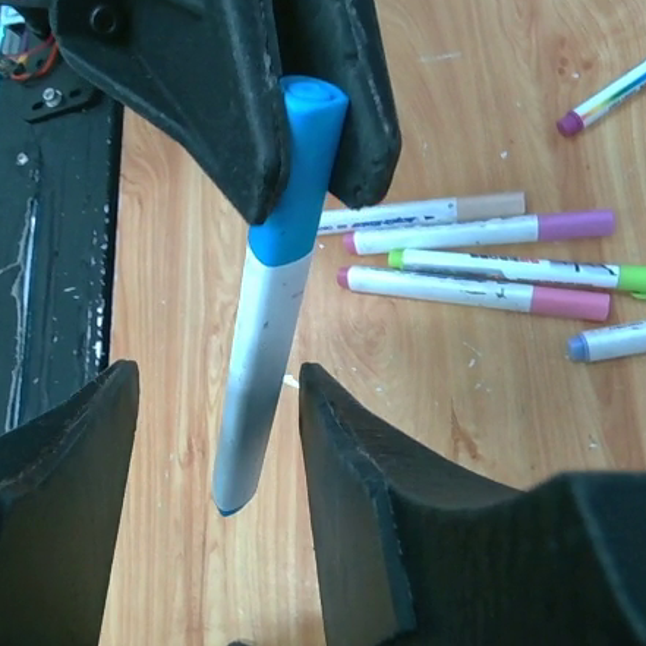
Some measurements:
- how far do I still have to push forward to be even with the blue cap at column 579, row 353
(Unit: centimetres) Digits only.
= 6.0
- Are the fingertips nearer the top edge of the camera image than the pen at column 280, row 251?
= Nope.
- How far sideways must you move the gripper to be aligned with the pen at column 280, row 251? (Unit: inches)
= right by 0.5
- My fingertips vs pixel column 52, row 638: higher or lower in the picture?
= Higher.
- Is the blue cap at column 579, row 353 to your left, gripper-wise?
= Nope.
